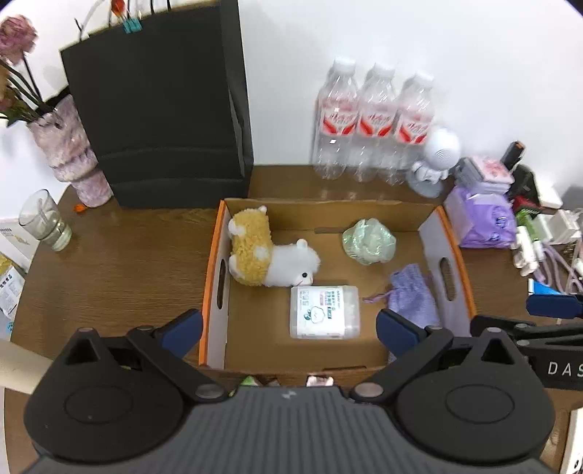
Horizontal move in the image needed to bring the cardboard box at <213, 255> to the white robot figurine: right.
Carrying the plush alpaca to the white robot figurine means a horizontal move to the right in the frame.
The horizontal direction the cardboard box at <213, 255> must move in the image to reach the purple drawstring pouch is right.
the on-screen vertical direction for getting the black paper bag at <160, 109> to the cardboard box at <213, 255> is down
For the black paper bag at <160, 109> to get to the crumpled green bag at <369, 241>, it must be dragged across the image to the right.
Along the image's vertical axis, the white robot figurine is displaced from the crumpled green bag at <369, 241> in this direction: up.
